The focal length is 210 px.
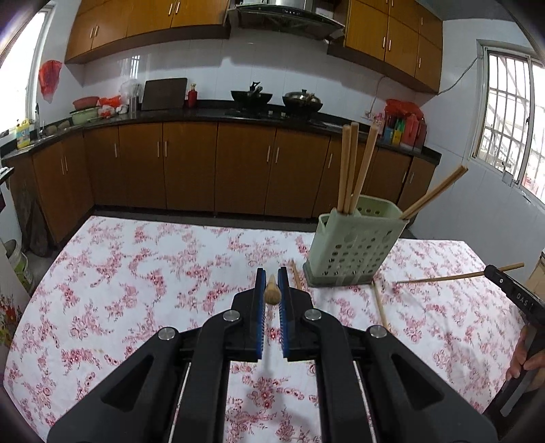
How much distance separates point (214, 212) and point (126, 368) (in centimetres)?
158.4

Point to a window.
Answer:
(510,126)

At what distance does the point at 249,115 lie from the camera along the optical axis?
1.31m

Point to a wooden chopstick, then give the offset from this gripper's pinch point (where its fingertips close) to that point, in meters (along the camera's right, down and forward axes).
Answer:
[271, 294], offset (0.000, 0.009, -0.011)

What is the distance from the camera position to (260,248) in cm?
38.6

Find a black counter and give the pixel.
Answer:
[238,113]

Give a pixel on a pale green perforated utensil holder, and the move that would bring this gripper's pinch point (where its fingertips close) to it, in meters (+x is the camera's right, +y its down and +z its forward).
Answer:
(354, 250), offset (0.123, 0.008, 0.163)

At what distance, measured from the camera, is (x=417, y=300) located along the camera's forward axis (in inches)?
12.53

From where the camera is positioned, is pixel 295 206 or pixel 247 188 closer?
pixel 247 188

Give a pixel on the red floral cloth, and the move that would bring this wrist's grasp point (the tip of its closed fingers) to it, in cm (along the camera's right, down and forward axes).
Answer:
(136, 273), offset (-22.0, 4.9, 15.3)

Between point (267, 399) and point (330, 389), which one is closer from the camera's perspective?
point (330, 389)

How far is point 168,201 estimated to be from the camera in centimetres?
145.8

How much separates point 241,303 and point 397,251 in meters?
0.48

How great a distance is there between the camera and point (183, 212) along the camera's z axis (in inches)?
61.92

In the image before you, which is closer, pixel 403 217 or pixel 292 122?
pixel 403 217

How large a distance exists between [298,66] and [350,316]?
1.94m

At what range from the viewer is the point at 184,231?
39.1cm

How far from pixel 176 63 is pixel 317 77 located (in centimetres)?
128.3

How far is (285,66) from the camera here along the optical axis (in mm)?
1476

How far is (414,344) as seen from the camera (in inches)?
9.25

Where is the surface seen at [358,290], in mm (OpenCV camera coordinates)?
(153, 121, 333)

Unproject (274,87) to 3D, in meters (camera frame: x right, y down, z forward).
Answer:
(0.020, -1.174, 1.575)
